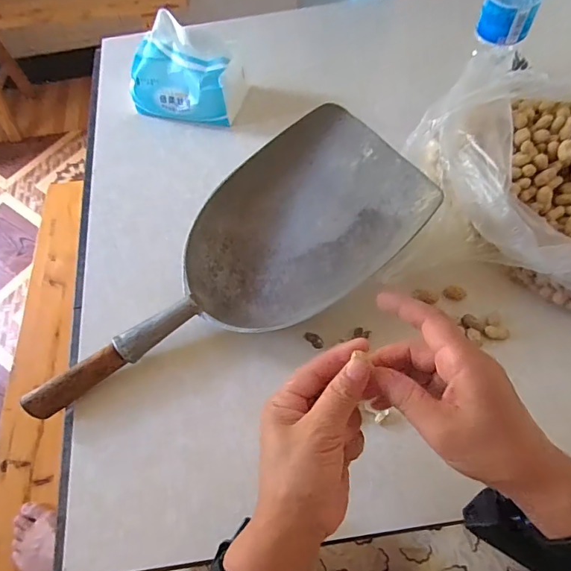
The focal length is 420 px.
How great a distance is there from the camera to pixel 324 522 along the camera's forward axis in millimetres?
248

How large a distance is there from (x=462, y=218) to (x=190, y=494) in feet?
1.265

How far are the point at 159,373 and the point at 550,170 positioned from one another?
435 millimetres

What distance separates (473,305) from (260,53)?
49.3cm

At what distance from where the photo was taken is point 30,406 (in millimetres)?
361

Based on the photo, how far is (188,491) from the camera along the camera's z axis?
1.121 feet

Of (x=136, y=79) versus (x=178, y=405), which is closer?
(x=178, y=405)

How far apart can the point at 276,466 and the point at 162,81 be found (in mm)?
518

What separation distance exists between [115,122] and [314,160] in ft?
1.026

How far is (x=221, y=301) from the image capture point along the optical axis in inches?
17.21

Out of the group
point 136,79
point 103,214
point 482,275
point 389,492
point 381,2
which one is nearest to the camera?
point 389,492

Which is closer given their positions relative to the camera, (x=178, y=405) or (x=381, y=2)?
(x=178, y=405)

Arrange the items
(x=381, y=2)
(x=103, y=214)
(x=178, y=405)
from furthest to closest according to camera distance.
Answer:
(x=381, y=2), (x=103, y=214), (x=178, y=405)

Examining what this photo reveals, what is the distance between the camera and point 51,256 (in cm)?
87.5

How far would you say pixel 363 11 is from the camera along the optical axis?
2.168 ft

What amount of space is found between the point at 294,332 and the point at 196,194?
231 millimetres

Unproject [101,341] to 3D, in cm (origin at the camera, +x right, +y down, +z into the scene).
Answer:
(-19.3, 6.0, 42.3)

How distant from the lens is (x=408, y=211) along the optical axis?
1.345 ft

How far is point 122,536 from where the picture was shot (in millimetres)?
320

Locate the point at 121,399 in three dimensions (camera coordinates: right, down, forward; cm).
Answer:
(-16.2, 11.4, 39.3)

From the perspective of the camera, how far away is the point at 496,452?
0.763 feet

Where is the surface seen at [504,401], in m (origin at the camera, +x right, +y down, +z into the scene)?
(0.130, 0.071, 0.244)

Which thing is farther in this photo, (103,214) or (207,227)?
(103,214)
